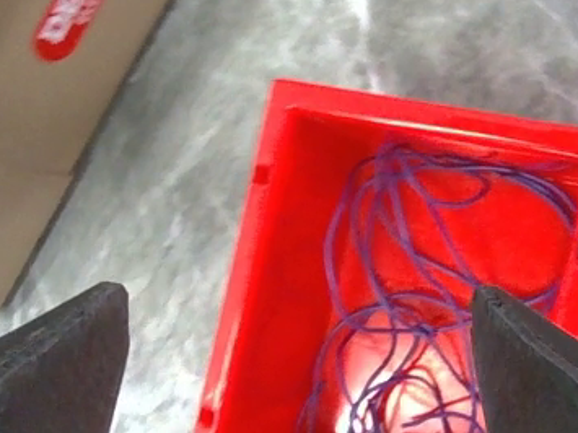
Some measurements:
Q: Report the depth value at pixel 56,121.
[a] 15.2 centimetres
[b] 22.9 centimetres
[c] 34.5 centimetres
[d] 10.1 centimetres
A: c
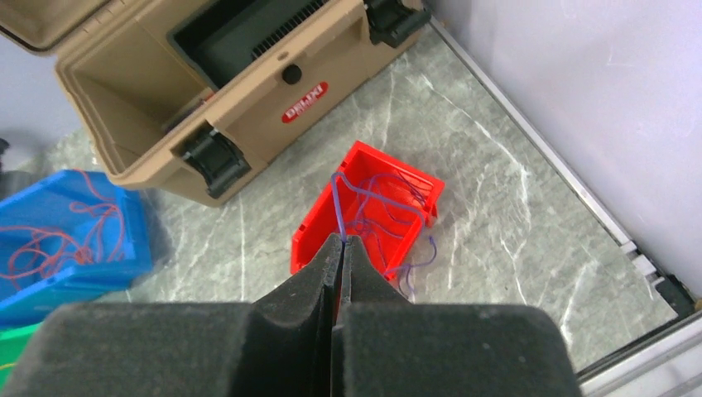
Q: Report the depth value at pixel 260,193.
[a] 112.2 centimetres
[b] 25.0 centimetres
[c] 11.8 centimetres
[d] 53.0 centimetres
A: d
